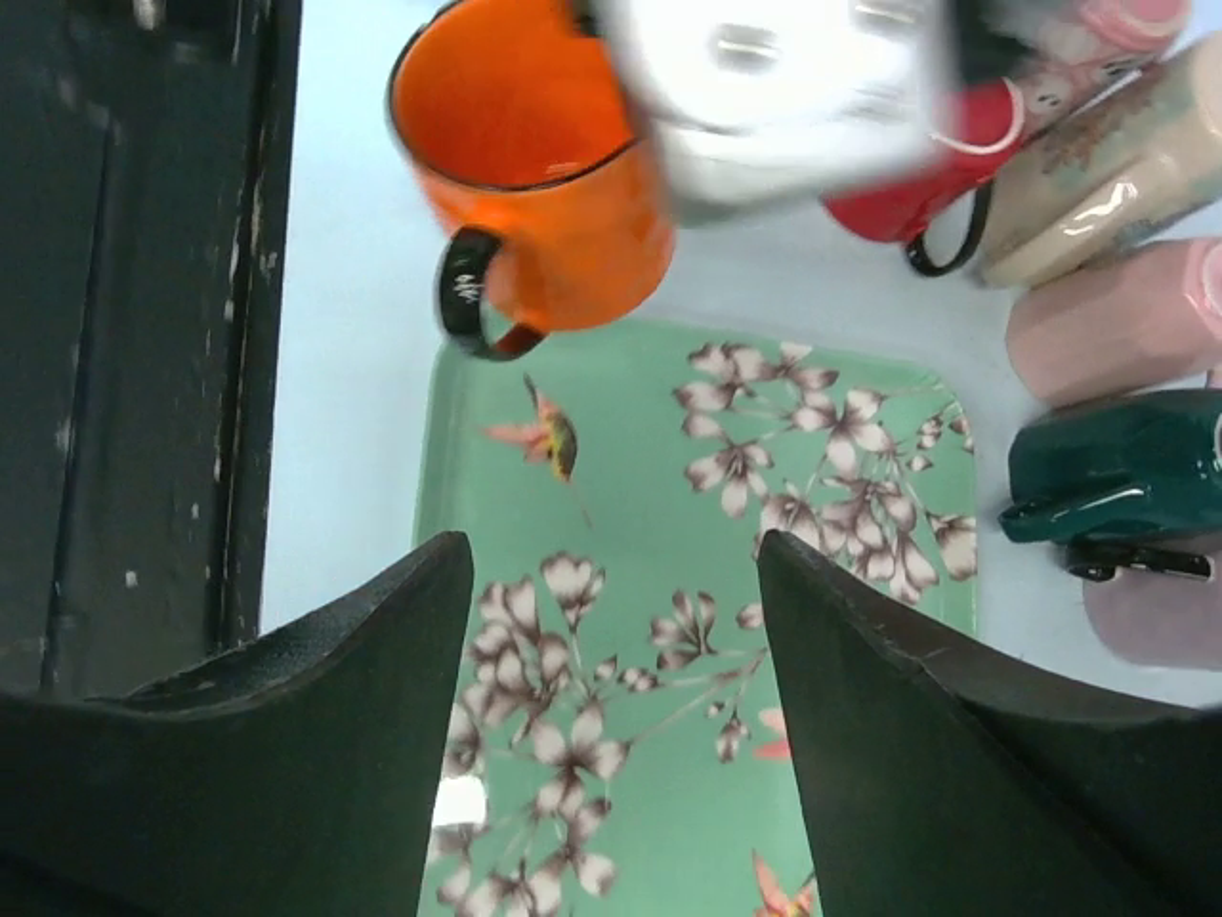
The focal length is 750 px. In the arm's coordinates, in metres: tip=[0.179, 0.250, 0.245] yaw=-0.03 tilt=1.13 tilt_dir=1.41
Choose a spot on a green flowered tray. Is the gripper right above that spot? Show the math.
Green flowered tray: pixel (617, 725)
Going straight down, the gripper lands at: (497, 600)
Gap right in the picture ≈ 0.061 m
Gap up in the picture ≈ -0.059 m
Picture right, in the arm's axes = (cos(yaw), sin(yaw)) = (cos(-0.03), sin(-0.03)) = (1.000, -0.030)
Picture up, in the arm's axes = (-sin(yaw), cos(yaw)) = (0.030, 1.000)
Move = gap right × picture right + gap up × picture up = 0.061 × (1.000, -0.030) + (-0.059) × (0.030, 1.000) = (0.059, -0.061) m
Goal = tip + move = (0.179, 0.250) + (0.059, -0.061) = (0.238, 0.189) m
Length of the move = √(0.059² + (-0.061)²) = 0.085 m
Lined up (within 0.02 m)? 0.085 ≥ 0.02, so no
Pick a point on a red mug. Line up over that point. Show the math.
Red mug: pixel (892, 211)
Going straight down, the gripper lands at: (497, 600)
Gap right in the picture ≈ 0.213 m
Gap up in the picture ≈ 0.221 m
Picture right, in the arm's axes = (cos(yaw), sin(yaw)) = (cos(-0.03), sin(-0.03)) = (1.000, -0.030)
Picture up, in the arm's axes = (-sin(yaw), cos(yaw)) = (0.030, 1.000)
Move = gap right × picture right + gap up × picture up = 0.213 × (1.000, -0.030) + 0.221 × (0.030, 1.000) = (0.220, 0.215) m
Goal = tip + move = (0.179, 0.250) + (0.220, 0.215) = (0.399, 0.465) m
Length of the move = √(0.220² + 0.215²) = 0.308 m
Lined up before moving (within 0.02 m)? 0.308 ≥ 0.02, so no
